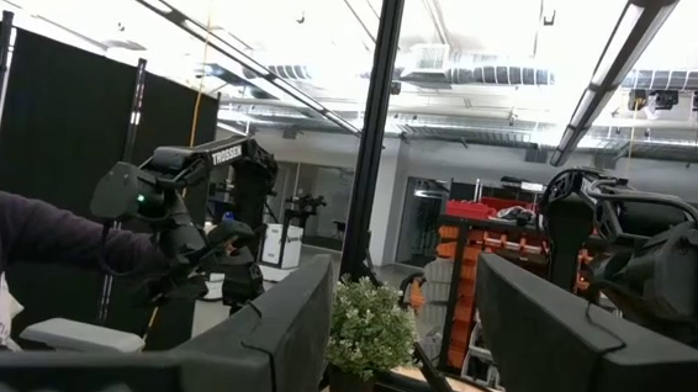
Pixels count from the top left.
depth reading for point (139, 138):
7.7 feet
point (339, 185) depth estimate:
17.6 feet
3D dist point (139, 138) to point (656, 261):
8.4 feet
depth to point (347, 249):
2.3 feet
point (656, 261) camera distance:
1.0 feet
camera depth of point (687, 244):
1.0 feet
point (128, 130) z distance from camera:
7.6 feet
